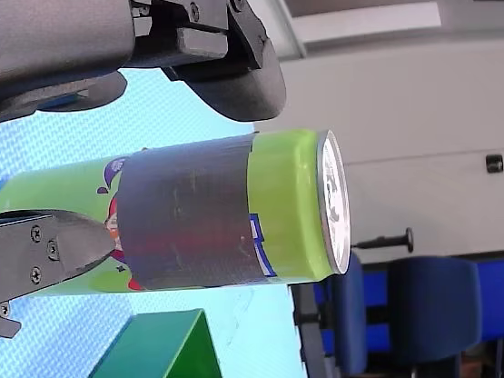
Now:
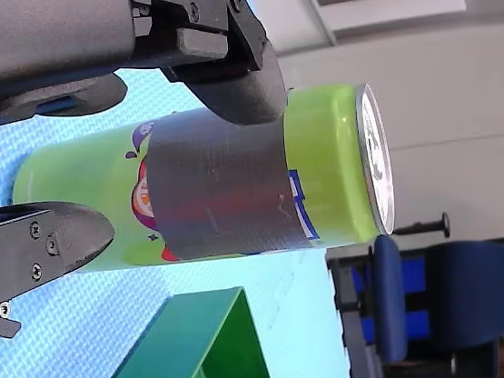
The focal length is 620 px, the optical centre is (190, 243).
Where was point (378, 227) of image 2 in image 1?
[332, 268]
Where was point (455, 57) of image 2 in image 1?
[426, 73]
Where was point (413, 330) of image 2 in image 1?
[373, 343]
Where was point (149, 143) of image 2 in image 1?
[120, 179]
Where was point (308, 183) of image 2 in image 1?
[267, 226]
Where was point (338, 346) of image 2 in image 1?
[296, 361]
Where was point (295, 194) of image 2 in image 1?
[255, 236]
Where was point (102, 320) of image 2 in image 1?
[69, 338]
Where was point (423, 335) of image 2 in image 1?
[384, 348]
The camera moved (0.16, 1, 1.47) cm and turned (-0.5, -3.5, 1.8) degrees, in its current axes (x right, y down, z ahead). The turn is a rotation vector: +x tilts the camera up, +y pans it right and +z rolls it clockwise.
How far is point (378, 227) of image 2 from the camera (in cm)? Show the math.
In image 1: (332, 268)
Lens distortion: too large to triangulate
Estimated depth ≈ 19.1 cm
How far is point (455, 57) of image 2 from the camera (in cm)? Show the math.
In image 1: (426, 73)
Lens distortion: too large to triangulate
Estimated depth ≈ 218.2 cm
